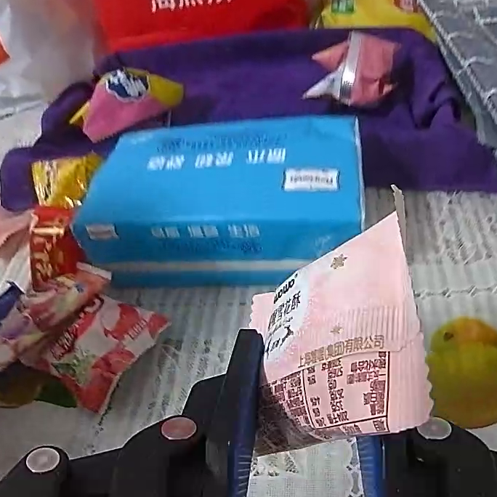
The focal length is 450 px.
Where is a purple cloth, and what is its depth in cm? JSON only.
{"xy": [415, 142], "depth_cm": 27.6}
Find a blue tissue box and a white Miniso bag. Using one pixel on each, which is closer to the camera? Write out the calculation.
Blue tissue box: at (230, 202), depth: about 21.4 cm
White Miniso bag: at (0, 31), depth: about 37.9 cm
Compare the depths: 21.4 < 37.9
Closer to the camera: blue tissue box
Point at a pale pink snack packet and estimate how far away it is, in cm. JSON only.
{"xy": [339, 326], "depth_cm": 8.6}
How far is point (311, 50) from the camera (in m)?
0.428
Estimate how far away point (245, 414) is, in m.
0.084
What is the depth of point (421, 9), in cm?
38.8
